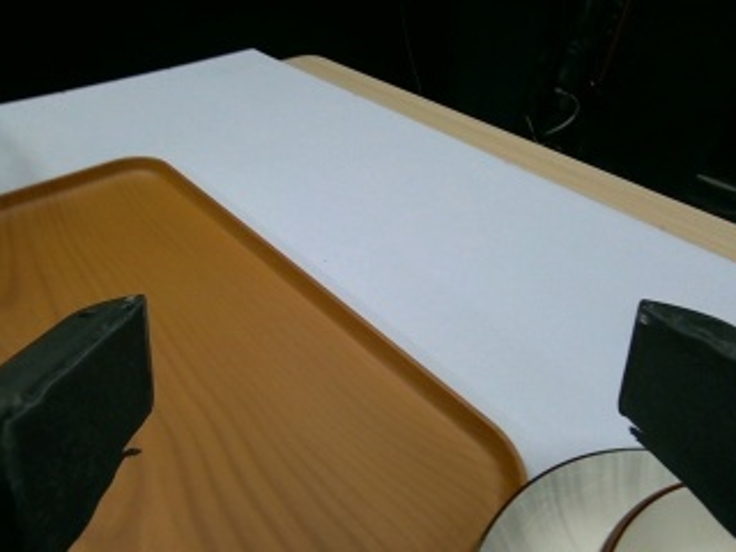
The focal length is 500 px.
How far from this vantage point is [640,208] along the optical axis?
43.4 cm

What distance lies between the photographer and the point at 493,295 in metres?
0.310

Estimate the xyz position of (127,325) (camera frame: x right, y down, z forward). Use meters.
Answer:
(-0.038, 0.008, 0.077)

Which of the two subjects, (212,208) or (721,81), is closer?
(212,208)

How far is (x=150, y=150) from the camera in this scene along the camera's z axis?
0.429 metres

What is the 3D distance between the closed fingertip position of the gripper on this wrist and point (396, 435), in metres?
0.132

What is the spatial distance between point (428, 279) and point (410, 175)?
0.427 feet

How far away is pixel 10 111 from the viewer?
1.578ft

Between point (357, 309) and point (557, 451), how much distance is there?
12.7 centimetres

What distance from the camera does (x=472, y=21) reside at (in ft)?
4.482

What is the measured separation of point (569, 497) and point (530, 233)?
0.687 ft

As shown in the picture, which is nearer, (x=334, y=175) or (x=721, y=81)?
(x=334, y=175)

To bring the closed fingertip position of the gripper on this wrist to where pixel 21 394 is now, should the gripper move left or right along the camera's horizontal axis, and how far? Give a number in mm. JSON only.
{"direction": "left", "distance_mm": 42}

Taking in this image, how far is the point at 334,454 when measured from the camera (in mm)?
219

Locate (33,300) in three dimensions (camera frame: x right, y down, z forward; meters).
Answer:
(-0.197, 0.014, 0.279)

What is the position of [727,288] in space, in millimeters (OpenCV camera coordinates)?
(225, 8, 326)

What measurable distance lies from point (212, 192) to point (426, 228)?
0.168 meters

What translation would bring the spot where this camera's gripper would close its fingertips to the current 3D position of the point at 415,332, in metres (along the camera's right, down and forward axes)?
(0.025, 0.023, 0.170)

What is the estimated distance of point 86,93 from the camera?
20.71 inches

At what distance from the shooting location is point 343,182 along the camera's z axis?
403 millimetres

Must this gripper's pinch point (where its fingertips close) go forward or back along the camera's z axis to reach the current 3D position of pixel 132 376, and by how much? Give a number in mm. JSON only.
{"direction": "back", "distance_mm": 34}

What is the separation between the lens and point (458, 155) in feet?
1.472

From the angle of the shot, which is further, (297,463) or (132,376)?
(297,463)

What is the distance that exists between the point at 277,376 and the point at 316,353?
0.025 metres

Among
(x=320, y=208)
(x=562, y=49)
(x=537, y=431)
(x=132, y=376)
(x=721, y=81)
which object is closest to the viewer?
(x=132, y=376)

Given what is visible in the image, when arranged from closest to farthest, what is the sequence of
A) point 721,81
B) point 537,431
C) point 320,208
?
1. point 537,431
2. point 320,208
3. point 721,81

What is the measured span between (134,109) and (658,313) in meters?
0.531
